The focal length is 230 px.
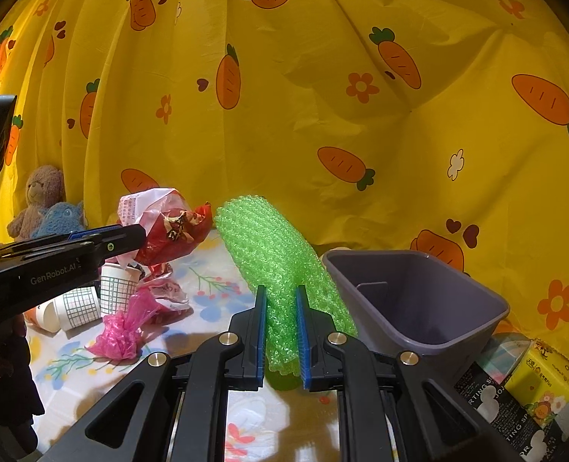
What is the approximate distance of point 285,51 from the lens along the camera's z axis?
0.479m

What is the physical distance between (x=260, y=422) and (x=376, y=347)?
0.133 meters

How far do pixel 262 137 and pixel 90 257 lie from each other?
1.654 ft

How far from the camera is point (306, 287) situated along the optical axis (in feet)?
0.394

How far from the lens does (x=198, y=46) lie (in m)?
0.380

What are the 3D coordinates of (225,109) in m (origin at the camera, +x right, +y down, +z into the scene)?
(-0.124, -0.257, 0.436)

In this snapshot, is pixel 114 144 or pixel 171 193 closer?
pixel 171 193

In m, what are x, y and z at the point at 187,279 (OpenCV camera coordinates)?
(-0.178, 0.089, 0.399)

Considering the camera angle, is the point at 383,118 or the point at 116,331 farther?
the point at 383,118

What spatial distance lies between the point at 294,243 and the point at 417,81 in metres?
0.542

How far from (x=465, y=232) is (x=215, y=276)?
0.517 meters

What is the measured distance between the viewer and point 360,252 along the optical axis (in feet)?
1.203

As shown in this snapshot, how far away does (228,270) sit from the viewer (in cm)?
42.8

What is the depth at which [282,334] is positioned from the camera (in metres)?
0.103

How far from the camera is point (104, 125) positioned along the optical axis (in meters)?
0.412

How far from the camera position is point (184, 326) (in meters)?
0.285

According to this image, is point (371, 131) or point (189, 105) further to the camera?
point (371, 131)

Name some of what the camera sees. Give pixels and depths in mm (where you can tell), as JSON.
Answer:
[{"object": "green foam net sleeve", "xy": [278, 262]}, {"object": "pink bag", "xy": [127, 327], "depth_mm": 217}, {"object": "grey bin", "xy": [415, 304], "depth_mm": 388}]
